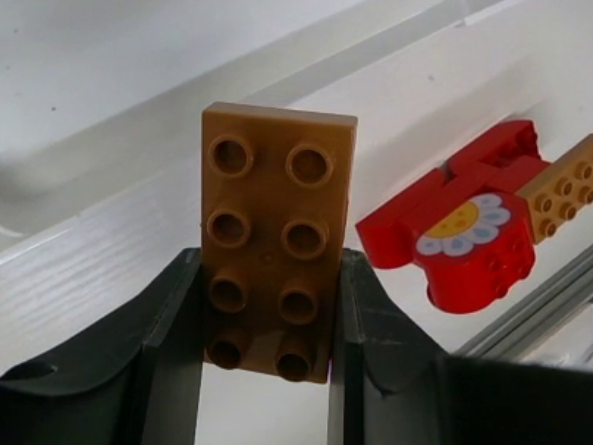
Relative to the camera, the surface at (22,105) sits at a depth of 21.9 cm.
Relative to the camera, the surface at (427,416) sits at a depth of 3.3 cm.
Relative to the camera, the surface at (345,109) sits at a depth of 30.0 cm.
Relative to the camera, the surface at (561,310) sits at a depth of 46.5 cm.
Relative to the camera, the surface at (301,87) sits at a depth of 28.0 cm.
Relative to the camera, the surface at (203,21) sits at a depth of 24.4 cm.
